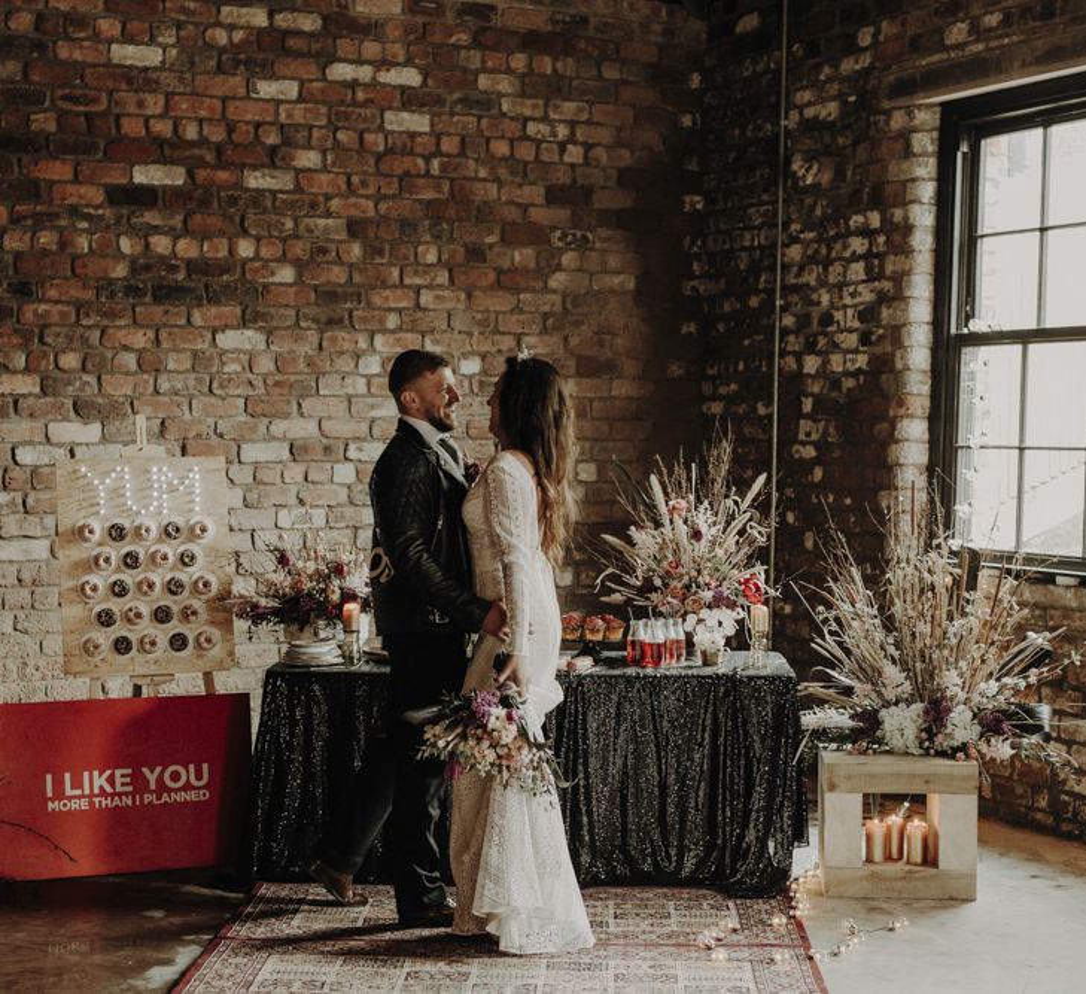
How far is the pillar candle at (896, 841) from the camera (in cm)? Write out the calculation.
Opposite edges: (895, 814), (895, 862)
Real size ≈ 15.7 cm
Size in the image = 862 − 814 = 48 px
Focal length ≈ 1390 px
Distance from the camera = focal length × real size / size in the image = 1390 × 15.7 / 48 = 454.6 cm
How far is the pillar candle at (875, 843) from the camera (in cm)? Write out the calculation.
Opposite edges: (874, 818), (874, 863)
Real size ≈ 14.9 cm
Size in the image = 863 − 818 = 45 px
Distance from the camera = focal length × real size / size in the image = 1390 × 14.9 / 45 = 460.2 cm
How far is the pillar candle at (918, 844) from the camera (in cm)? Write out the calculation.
Opposite edges: (917, 818), (915, 865)
Real size ≈ 15.6 cm
Size in the image = √((917 − 915)² + (865 − 818)²) = 47 px
Distance from the camera = focal length × real size / size in the image = 1390 × 15.6 / 47 = 461.4 cm
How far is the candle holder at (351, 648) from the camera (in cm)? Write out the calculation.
Opposite edges: (349, 631), (354, 666)
Real size ≈ 12.0 cm
Size in the image = √((354 − 349)² + (666 − 631)²) = 35 px
Distance from the camera = focal length × real size / size in the image = 1390 × 12.0 / 35 = 476.6 cm
